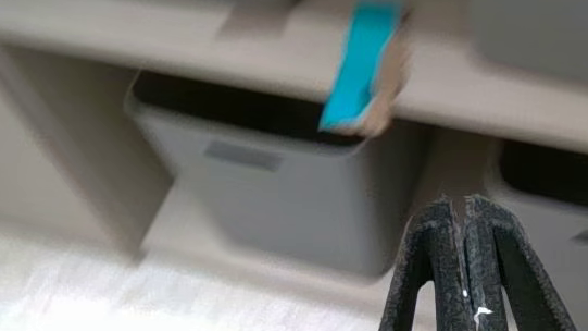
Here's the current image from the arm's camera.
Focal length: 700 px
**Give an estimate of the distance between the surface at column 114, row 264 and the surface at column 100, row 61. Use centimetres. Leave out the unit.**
32.5

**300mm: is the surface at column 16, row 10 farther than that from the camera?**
yes

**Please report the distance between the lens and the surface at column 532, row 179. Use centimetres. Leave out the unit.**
70.4

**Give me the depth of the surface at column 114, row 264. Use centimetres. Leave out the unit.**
104.4

